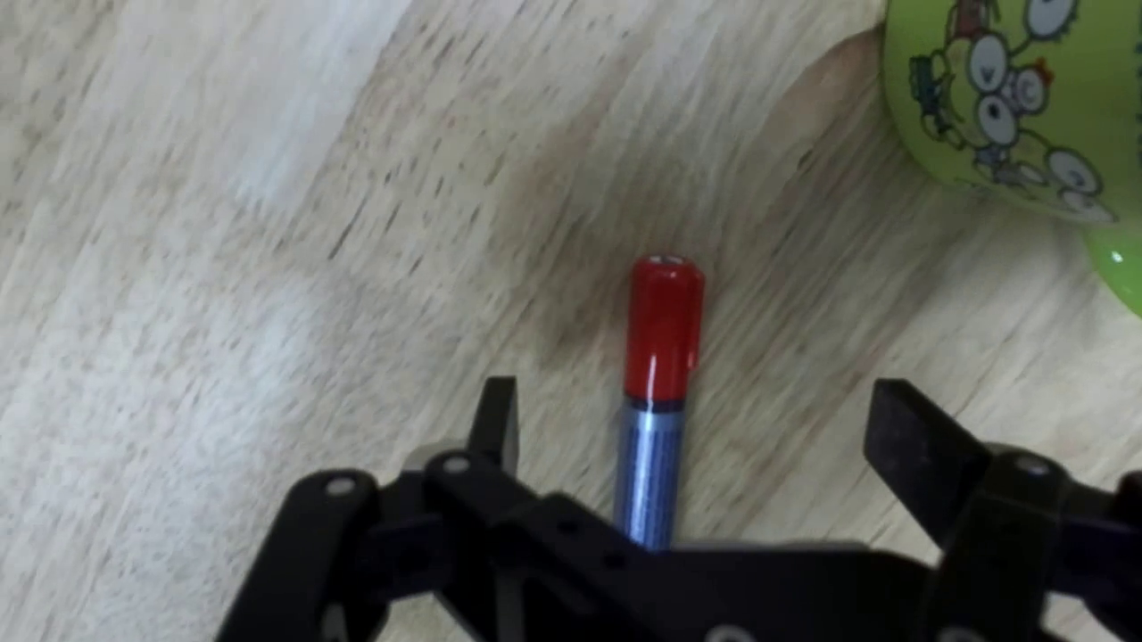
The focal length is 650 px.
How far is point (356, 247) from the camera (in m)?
0.167
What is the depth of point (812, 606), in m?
0.085
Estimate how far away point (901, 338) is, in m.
0.194
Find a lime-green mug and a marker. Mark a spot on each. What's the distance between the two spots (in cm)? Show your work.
Lime-green mug: at (1013, 72), depth ≈ 12.3 cm
Marker: at (667, 282), depth ≈ 16.4 cm
Gap in the image plane ≈ 6.9 cm
Depth gap = 16.4 - 12.3 = 4.1 cm
Total distance = √(gap in the image plane² + depth gap²) = √(6.9² + 4.1²) = 8.0 cm
